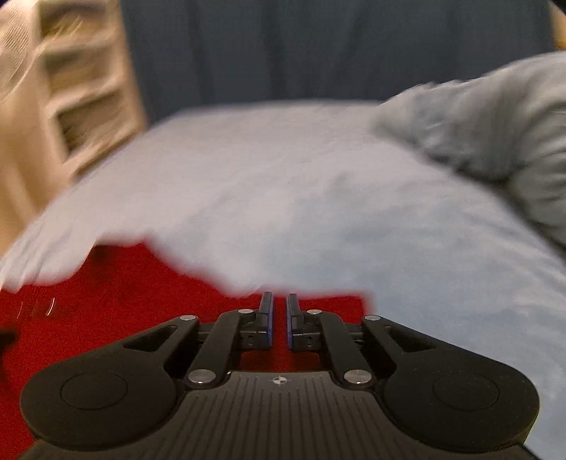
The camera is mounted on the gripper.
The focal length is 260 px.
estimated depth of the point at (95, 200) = 44 centimeters
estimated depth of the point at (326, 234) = 30 centimeters
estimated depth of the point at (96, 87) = 71 centimeters
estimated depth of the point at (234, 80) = 88 centimeters
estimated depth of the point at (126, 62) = 83 centimeters
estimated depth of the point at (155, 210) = 38 centimeters
